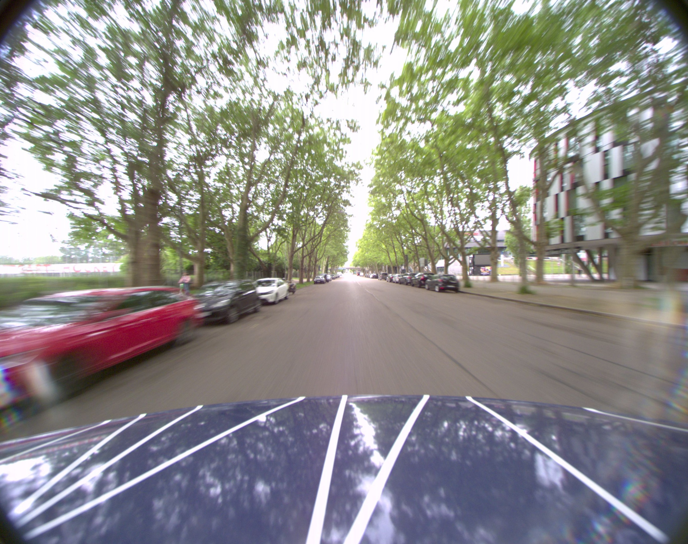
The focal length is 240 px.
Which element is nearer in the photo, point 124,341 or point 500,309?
point 124,341

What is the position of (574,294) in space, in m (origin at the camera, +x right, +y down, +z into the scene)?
(15.01, 1.30, 15.84)

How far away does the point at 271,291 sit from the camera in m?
13.0

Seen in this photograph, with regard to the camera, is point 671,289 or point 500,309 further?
point 500,309

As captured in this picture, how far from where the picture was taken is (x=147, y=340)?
463 centimetres

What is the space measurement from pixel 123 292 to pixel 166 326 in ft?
49.9

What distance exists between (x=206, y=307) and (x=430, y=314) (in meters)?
8.37

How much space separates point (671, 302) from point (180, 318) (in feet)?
50.3

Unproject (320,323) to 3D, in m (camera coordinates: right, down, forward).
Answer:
(-0.86, 1.66, 8.25)

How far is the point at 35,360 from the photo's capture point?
2963 millimetres

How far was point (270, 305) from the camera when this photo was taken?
45.1 ft

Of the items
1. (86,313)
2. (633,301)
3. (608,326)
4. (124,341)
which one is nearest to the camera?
(124,341)

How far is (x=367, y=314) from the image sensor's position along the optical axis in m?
10.3

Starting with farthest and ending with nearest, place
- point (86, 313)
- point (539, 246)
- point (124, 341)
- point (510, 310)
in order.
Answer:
point (539, 246)
point (510, 310)
point (86, 313)
point (124, 341)

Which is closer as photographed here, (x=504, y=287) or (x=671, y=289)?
(x=671, y=289)

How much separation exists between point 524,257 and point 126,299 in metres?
18.5

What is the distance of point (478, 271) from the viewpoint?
69.0 m

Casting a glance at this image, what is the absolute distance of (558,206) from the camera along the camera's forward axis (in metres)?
29.1

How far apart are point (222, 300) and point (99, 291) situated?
502 inches

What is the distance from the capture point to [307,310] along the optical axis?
1124 cm

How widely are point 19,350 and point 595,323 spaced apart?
46.3 feet

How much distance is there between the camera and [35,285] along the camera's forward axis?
1372cm

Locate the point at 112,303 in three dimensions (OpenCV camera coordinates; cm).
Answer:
(-411, 50, 426)
